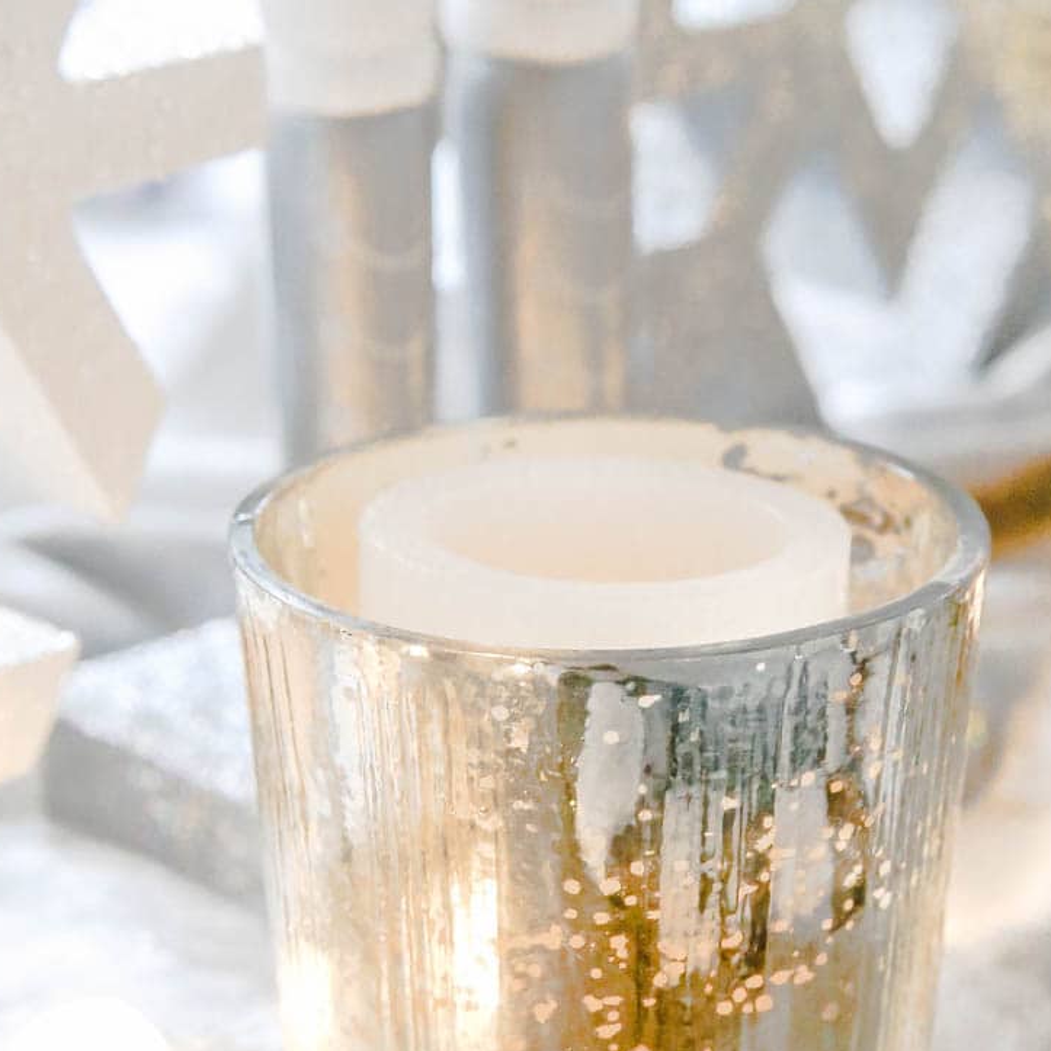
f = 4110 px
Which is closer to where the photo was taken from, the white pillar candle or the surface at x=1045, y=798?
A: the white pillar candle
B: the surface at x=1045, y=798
A
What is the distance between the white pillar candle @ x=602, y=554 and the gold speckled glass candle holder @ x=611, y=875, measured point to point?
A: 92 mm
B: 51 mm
B
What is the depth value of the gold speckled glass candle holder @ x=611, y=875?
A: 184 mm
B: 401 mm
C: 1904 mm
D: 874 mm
B
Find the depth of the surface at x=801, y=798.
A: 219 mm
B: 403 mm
B
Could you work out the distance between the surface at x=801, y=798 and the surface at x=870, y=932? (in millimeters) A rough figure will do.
22 mm
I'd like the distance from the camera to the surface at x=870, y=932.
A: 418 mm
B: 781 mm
A
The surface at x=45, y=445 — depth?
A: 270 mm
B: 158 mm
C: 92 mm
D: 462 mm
D
